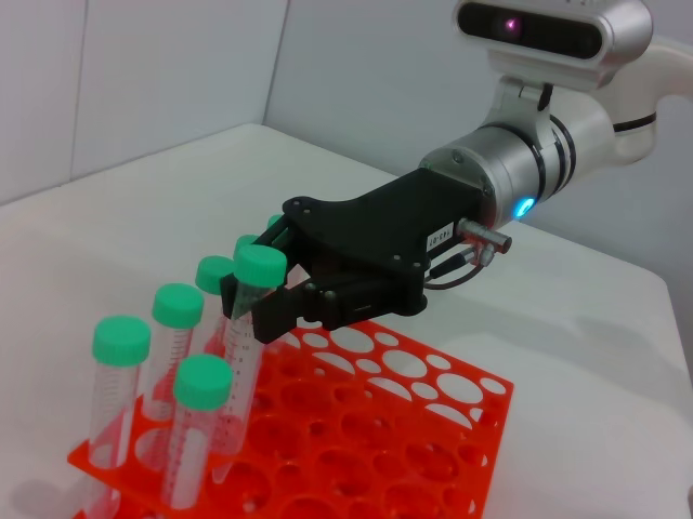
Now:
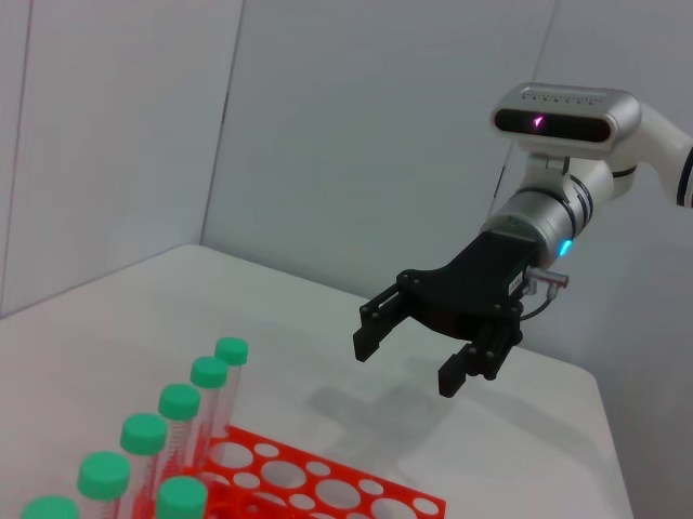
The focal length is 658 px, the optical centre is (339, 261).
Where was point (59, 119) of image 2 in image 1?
out of view
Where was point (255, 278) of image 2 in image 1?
[318, 160]
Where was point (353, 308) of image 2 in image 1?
hidden
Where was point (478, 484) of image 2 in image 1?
[541, 372]
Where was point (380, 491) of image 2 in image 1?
[447, 366]
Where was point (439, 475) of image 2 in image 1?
[501, 360]
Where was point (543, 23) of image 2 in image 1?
out of view
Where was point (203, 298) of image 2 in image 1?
[266, 176]
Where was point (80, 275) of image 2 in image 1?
[147, 142]
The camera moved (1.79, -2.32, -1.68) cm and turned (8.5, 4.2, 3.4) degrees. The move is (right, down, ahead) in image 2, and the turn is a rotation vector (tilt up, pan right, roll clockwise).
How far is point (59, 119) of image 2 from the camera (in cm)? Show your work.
In image 1: out of view, so can't triangulate
Estimated depth ~ 59.1 cm
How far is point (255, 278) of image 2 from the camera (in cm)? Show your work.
In image 1: (318, 160)
Lens distortion: small
Corrected for the turn = (318, 160) rotated by (-8.5, -4.2, -3.4) degrees = (267, 261)
Parallax in y = 261 - 278 = -17 px
Pixels from centre = 261 - 261 = 0 px
Depth = (focal length * move down - pixels from centre * move ahead) / parallax = (658 * (-2.32) - 0 * (-1.68)) / (-17) = (-1526.56 - 0) / (-17) = -1526.56 / (-17) = 89.8 cm
